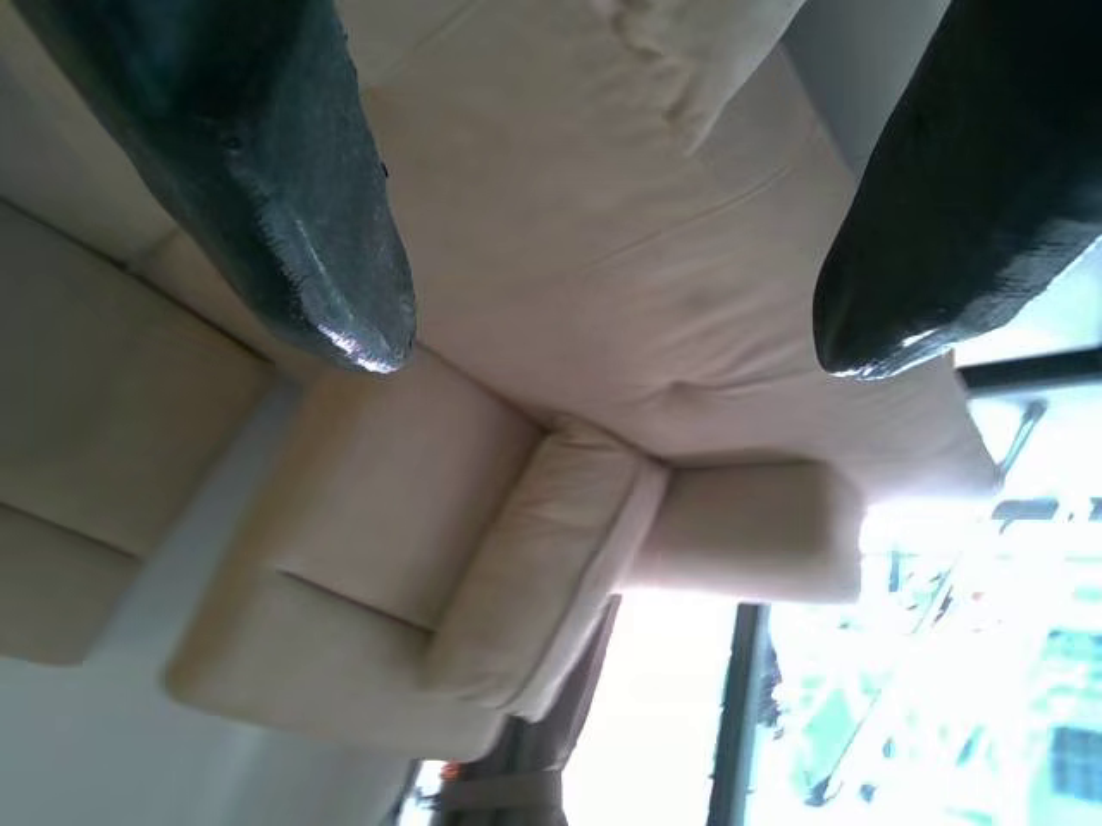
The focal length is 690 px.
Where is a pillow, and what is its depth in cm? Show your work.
Location: (572, 525)
Edge pixels: (473, 700), (617, 442)
Span in pixels = √((617 − 473)² + (700 − 442)²) = 295 px
Real span ≈ 44.9 cm
Depth = focal length × real span / span in pixels = 690 × 44.9 / 295 = 105.0 cm
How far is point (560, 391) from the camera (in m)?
1.00
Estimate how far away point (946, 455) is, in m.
0.97
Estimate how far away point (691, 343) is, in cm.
87.3
